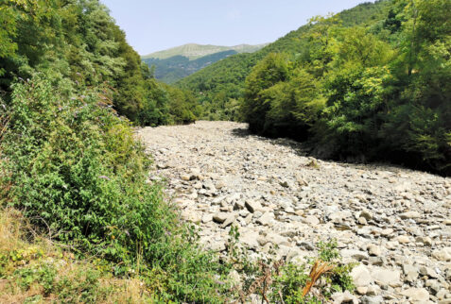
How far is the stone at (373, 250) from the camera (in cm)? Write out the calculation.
Edge pixels: (367, 250), (380, 250)
Physical size ~ 27.1 cm
Size in pixels = 380 - 367 = 13 px
Focal length ~ 240 px
Distance from the camera = focal length * physical size / size in pixels = 240 * 27.1 / 13 = 500.3 cm
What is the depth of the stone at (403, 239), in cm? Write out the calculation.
Edge pixels: (396, 239), (410, 239)
Physical size ~ 28.4 cm
Size in pixels = 410 - 396 = 14 px
Distance from the camera = focal length * physical size / size in pixels = 240 * 28.4 / 14 = 486.9 cm
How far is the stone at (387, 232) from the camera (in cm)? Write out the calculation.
Edge pixels: (380, 234), (393, 230)
Physical size ~ 31.5 cm
Size in pixels = sqrt((393 - 380)**2 + (234 - 230)**2) = 14 px
Distance from the camera = focal length * physical size / size in pixels = 240 * 31.5 / 14 = 540.0 cm
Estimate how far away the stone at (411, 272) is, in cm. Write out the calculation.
Edge pixels: (410, 264), (410, 282)
Physical size ~ 31.0 cm
Size in pixels = 282 - 264 = 18 px
Distance from the camera = focal length * physical size / size in pixels = 240 * 31.0 / 18 = 413.3 cm
